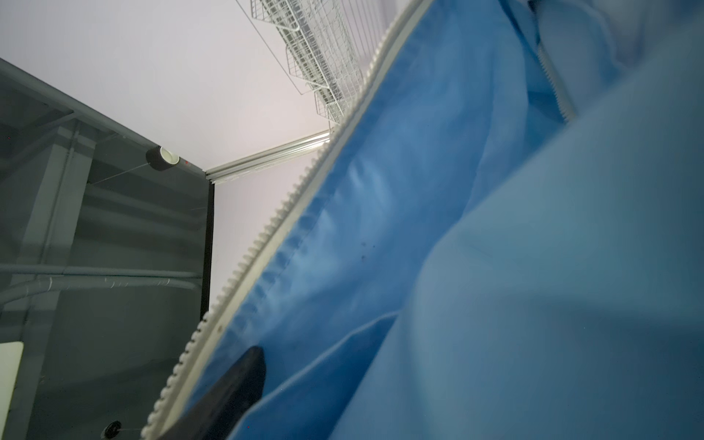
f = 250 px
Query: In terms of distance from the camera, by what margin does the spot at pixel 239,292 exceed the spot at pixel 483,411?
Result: roughly 2.4 cm
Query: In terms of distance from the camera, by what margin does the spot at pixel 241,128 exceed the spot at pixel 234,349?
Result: roughly 66.1 cm
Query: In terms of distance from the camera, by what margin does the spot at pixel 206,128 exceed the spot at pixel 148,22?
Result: roughly 27.2 cm
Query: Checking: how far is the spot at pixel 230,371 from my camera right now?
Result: roughly 7.8 cm
